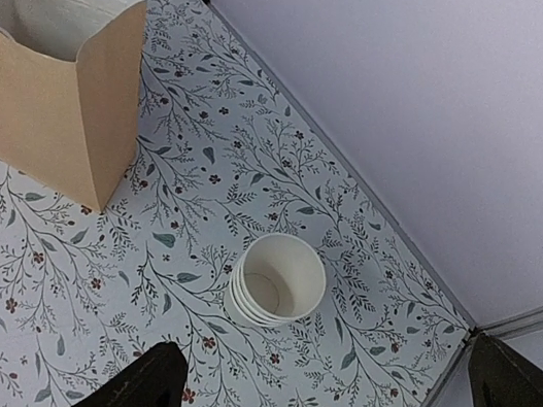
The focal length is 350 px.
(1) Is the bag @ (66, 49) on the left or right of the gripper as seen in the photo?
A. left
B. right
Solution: A. left
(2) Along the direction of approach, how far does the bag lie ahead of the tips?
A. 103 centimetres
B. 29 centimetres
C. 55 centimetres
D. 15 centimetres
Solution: B. 29 centimetres
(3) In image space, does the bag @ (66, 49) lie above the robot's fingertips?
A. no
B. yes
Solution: B. yes
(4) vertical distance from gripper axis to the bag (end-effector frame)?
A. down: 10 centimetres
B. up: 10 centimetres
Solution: B. up: 10 centimetres
